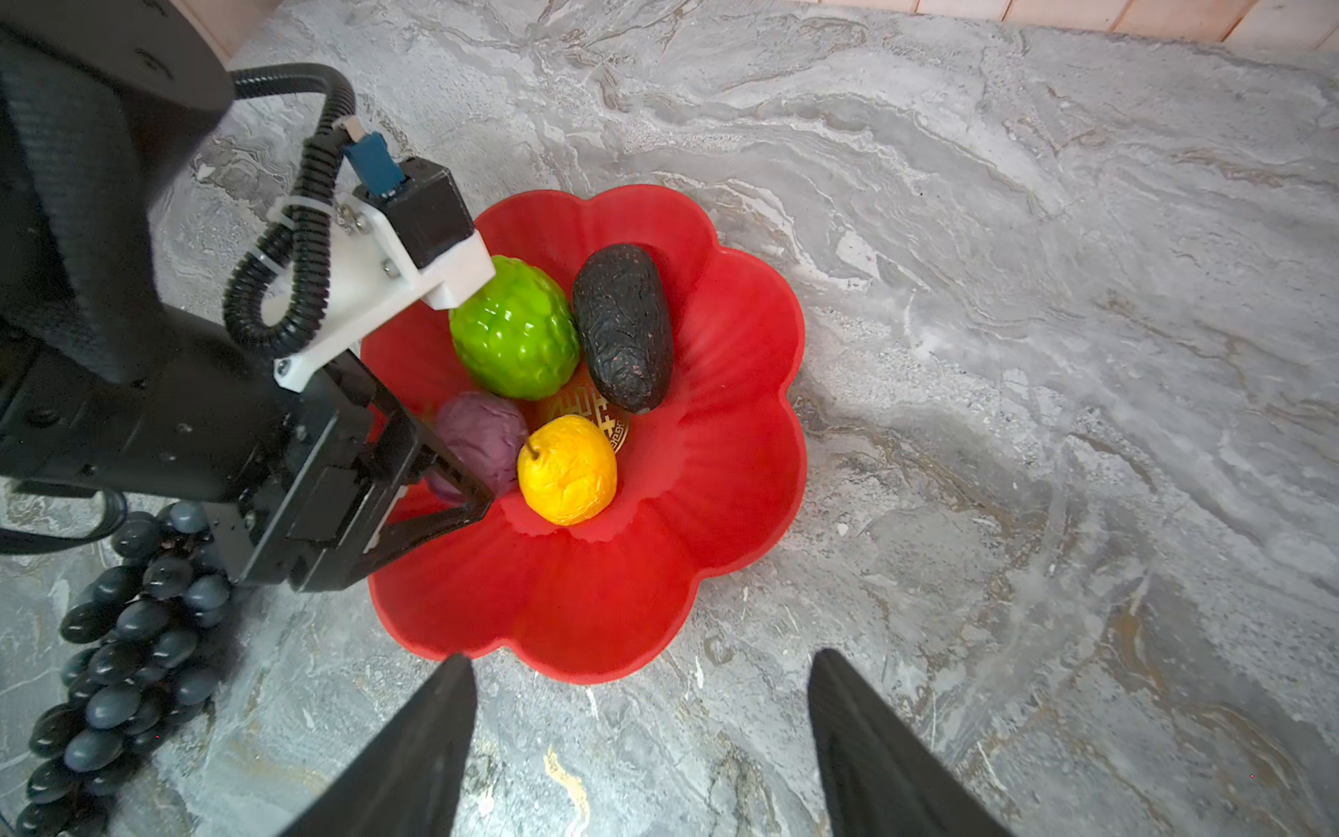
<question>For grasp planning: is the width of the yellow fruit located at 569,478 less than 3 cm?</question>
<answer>no</answer>
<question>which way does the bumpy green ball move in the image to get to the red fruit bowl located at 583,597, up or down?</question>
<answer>down</answer>
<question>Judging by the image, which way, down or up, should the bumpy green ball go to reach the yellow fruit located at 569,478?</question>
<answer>down</answer>
